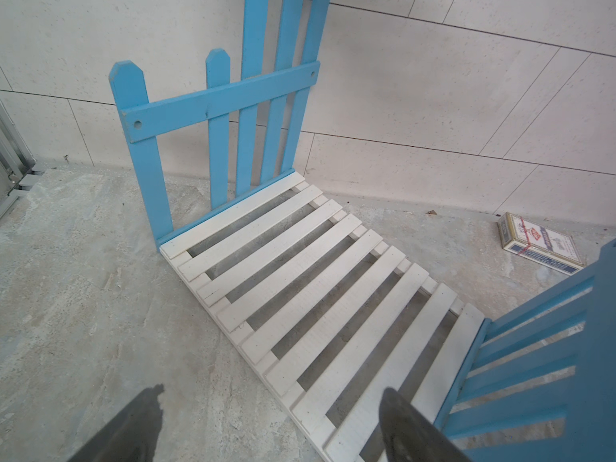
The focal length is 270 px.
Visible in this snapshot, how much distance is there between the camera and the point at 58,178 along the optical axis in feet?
0.980

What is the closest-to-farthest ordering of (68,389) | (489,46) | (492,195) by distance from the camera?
(68,389) → (489,46) → (492,195)

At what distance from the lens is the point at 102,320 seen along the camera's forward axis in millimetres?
214

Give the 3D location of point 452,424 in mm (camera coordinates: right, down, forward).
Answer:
(107, 137, 213)

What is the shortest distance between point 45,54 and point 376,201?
1.443ft

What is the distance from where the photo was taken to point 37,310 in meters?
0.204

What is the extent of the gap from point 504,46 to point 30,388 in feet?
1.710

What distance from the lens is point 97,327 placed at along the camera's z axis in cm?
20.9

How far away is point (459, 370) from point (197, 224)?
0.936 ft

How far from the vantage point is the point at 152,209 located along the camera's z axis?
0.228 meters

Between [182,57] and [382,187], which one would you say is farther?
[382,187]

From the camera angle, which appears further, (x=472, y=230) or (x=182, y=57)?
(x=472, y=230)

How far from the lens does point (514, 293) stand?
1.156ft

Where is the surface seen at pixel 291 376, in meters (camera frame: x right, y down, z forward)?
(-0.015, 0.113, 0.217)

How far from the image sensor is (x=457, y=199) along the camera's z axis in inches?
17.89

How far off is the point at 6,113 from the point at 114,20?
0.194 metres

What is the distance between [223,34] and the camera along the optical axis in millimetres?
271

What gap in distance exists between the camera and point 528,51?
12.59 inches

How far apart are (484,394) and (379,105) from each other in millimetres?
287

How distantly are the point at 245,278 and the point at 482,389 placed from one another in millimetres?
212

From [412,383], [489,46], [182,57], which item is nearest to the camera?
[412,383]

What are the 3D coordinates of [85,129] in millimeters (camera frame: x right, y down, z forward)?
(-289, -123, 314)
